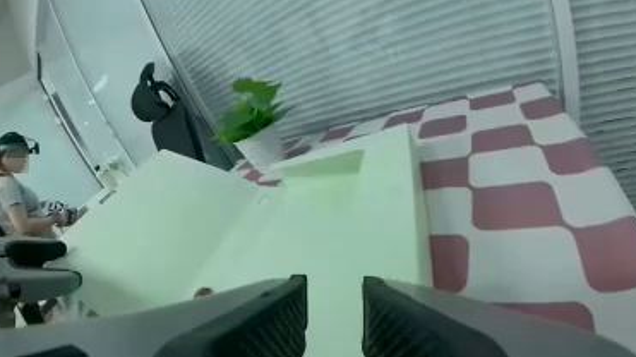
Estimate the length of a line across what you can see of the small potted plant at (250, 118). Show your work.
Real span ≈ 18.7 cm
Edges: (249, 161), (252, 79)
Apparent span = √((252 - 249)² + (161 - 79)²) = 82 px
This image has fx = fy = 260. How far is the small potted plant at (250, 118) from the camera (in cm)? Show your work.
Distance from the camera = focal length · real span / apparent span = 260 · 18.7 / 82 = 59.3 cm
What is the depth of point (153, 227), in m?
0.333
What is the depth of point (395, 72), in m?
0.572
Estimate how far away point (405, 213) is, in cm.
20.4
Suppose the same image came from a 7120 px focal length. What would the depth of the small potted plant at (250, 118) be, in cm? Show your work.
Distance from the camera = focal length · real span / apparent span = 7120 · 18.7 / 82 = 1623.7 cm
